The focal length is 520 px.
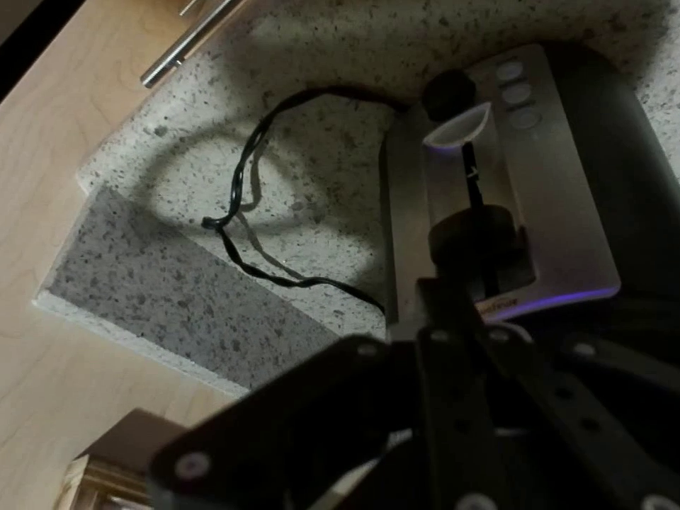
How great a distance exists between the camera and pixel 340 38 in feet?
0.982

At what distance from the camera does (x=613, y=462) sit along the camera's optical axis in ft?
0.253

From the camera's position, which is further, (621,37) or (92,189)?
(92,189)

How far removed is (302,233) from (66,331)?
0.184 metres

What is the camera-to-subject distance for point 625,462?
77 millimetres

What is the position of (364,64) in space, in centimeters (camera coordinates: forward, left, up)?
(31.0, -1.5, 11.4)

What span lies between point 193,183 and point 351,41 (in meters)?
0.162

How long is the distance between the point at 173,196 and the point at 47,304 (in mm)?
117

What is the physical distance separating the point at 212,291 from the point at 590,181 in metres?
0.310

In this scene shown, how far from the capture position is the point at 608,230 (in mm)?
194

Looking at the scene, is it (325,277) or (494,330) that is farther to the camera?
(325,277)

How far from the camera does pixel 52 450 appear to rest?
1.019 feet

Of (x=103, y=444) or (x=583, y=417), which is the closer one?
(x=583, y=417)

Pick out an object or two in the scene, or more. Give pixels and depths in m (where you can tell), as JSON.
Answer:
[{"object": "black cord", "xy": [240, 163]}, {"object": "dark lever", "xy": [476, 234], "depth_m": 0.207}]

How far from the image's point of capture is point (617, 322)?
0.179 metres

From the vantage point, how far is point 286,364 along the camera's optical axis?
0.464 meters

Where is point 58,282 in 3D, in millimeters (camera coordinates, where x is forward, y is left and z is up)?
(335, 181, -18)

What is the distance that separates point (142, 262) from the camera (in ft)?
1.280
